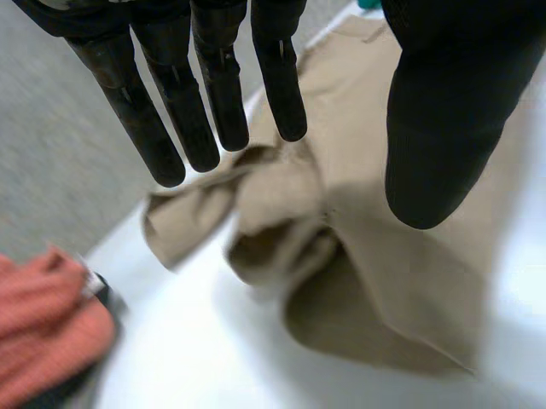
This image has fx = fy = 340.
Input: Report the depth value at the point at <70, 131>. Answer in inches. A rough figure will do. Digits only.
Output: 24
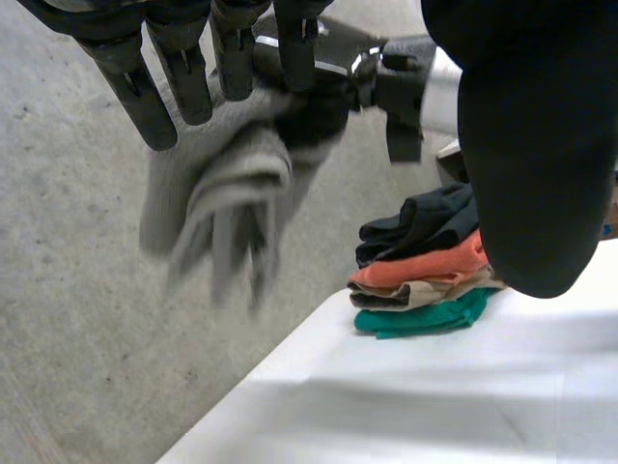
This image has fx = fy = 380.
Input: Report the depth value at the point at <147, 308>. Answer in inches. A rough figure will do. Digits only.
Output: 25
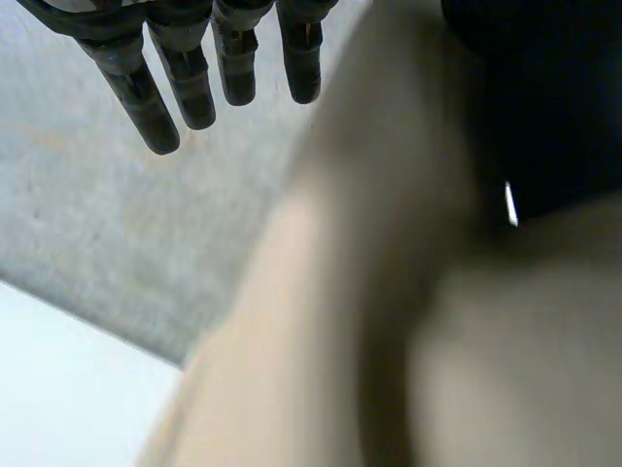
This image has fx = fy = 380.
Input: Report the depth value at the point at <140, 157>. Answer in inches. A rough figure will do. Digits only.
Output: 22
